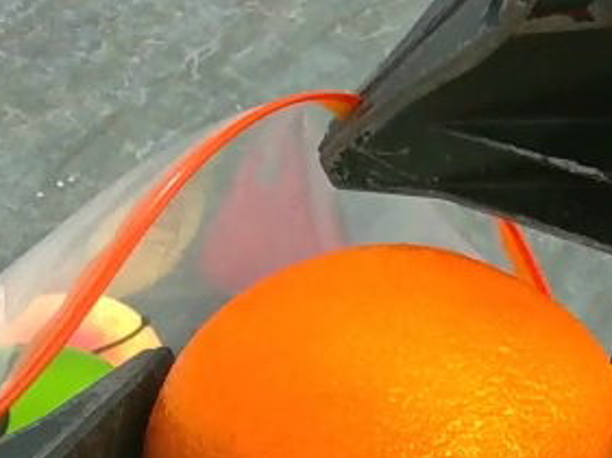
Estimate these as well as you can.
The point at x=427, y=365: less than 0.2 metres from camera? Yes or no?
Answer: yes
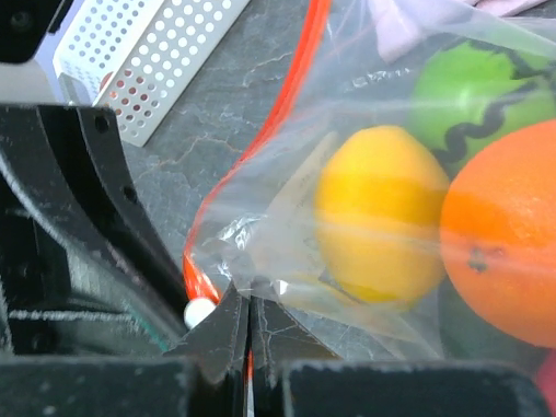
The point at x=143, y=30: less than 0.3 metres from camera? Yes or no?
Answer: no
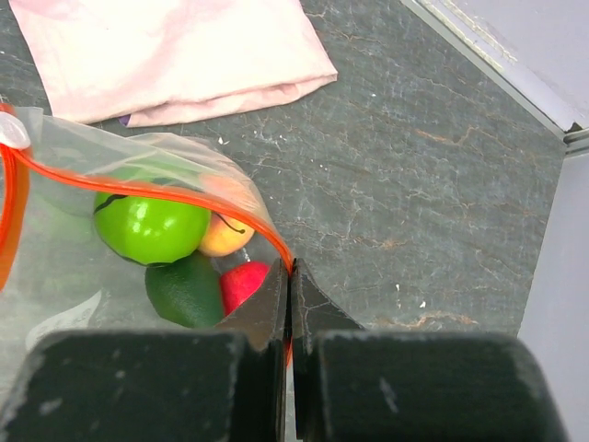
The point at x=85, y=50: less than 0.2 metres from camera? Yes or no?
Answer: no
